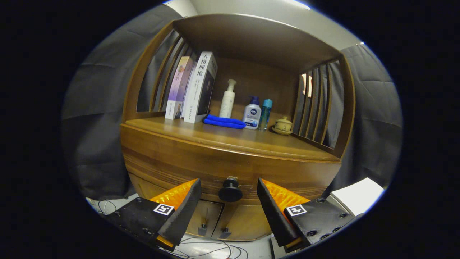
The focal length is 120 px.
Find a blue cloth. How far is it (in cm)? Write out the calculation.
Pixel: (213, 119)
Edge pixels: (204, 118), (245, 125)
Size in pixels = sqrt((245 - 204)^2 + (125 - 118)^2) = 42 px
Actual size ≈ 13.2 cm
Distance from the camera = focal length * actual size / size in pixels = 120 * 13.2 / 42 = 37.7 cm
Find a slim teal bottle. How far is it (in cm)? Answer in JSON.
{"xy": [267, 104], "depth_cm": 42.7}
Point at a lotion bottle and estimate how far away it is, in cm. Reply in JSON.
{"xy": [229, 94], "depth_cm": 41.2}
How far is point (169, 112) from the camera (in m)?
0.310
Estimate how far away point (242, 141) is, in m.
0.231
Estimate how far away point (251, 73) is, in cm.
48.3
